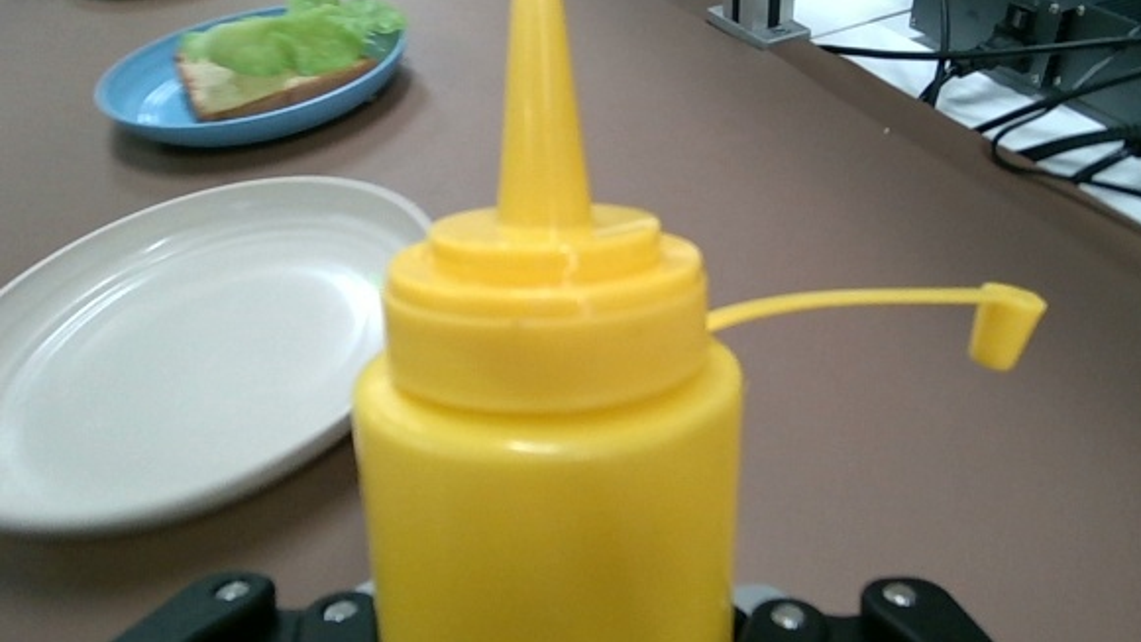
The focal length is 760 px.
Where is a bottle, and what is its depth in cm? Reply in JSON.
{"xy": [546, 409], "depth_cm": 8.1}
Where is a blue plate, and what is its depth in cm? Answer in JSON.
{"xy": [142, 95], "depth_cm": 50.7}
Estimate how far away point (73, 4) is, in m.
0.707
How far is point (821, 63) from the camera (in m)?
0.514
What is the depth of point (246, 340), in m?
0.321
